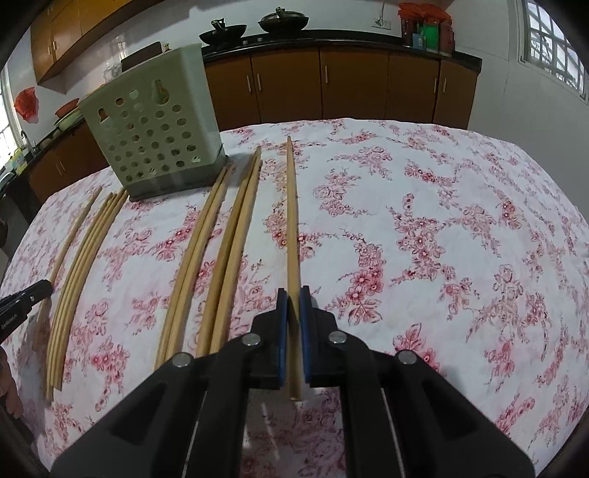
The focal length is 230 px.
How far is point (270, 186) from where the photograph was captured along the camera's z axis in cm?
20.8

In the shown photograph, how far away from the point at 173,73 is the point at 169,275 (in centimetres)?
16.2

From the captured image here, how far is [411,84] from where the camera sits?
1027mm

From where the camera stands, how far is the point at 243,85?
1.052 metres

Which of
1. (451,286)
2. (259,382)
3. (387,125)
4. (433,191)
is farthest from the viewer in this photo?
(387,125)

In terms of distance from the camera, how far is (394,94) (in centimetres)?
109.8

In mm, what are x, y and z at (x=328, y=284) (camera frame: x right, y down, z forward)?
(22, 27, 137)

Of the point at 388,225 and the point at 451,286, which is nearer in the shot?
the point at 451,286

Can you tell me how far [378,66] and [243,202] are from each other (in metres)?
1.371

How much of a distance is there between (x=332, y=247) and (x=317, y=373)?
0.103 metres

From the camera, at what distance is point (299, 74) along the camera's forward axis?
3.366 ft

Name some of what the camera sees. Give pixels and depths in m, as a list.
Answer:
- holder [155,129]: 0.163 m
- single chopstick [293,221]: 0.171 m

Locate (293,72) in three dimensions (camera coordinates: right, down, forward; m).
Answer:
(0.003, -0.941, 1.017)

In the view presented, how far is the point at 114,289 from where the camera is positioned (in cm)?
14.2

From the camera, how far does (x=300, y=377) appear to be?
0.101 metres

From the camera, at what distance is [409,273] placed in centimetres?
13.5

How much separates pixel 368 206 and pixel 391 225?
0.027 metres
